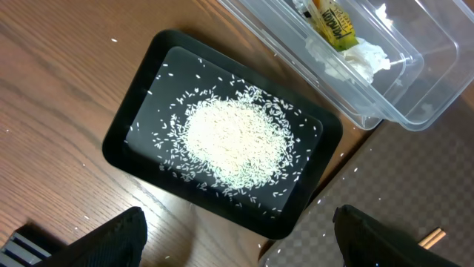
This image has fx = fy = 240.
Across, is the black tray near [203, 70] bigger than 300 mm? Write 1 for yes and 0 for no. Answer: 0
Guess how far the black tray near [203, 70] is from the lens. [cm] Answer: 33.7 cm.
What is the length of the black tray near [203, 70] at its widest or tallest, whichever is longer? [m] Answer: I make the black tray near [203, 70] about 0.281 m.
